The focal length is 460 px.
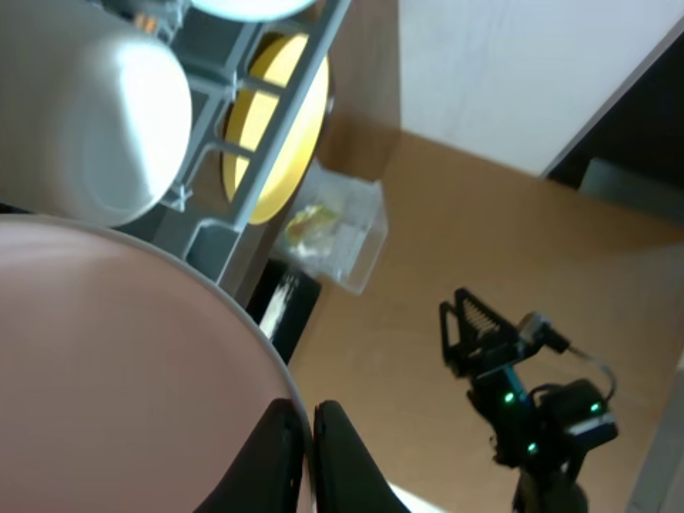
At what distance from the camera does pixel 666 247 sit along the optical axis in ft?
3.616

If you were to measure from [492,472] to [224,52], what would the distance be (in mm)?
1099

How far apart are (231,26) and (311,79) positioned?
0.055 metres

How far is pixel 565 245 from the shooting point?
1123 mm

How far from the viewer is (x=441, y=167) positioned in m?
1.180

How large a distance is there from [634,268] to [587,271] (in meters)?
0.101

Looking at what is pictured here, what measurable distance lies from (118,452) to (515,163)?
3.781 feet

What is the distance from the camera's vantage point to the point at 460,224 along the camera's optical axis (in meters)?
1.156

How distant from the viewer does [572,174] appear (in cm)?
109.4

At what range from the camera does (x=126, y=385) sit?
4.78 inches

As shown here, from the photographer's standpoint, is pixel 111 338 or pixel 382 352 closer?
pixel 111 338

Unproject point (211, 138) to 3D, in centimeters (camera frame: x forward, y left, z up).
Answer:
(24.6, 7.1, 6.4)

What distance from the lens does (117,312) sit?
0.118m

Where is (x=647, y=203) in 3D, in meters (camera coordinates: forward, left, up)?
(1.080, -0.678, 0.119)

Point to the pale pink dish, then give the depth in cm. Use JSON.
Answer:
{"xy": [33, 385], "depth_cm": 11.7}

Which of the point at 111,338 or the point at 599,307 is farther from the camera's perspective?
the point at 599,307

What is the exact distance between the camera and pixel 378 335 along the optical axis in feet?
3.758

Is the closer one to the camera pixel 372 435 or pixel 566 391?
pixel 566 391
